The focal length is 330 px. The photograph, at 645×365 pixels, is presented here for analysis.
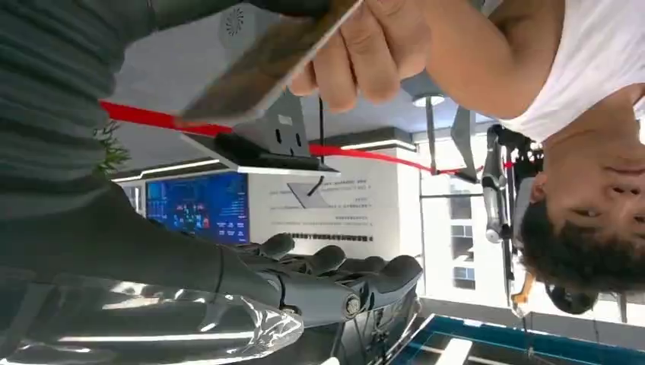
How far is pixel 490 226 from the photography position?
165.1cm

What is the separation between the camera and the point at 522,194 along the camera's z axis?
1.485m

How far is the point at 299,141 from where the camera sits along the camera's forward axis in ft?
3.738

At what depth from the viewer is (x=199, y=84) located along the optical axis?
309.4cm

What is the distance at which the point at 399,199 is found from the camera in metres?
5.117

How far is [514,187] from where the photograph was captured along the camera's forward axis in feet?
5.080

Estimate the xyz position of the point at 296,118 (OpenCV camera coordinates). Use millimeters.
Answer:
(-95, -239, 1179)

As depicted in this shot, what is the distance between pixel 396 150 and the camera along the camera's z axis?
16.911ft

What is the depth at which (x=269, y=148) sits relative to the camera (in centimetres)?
101.8

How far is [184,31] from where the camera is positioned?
2223mm
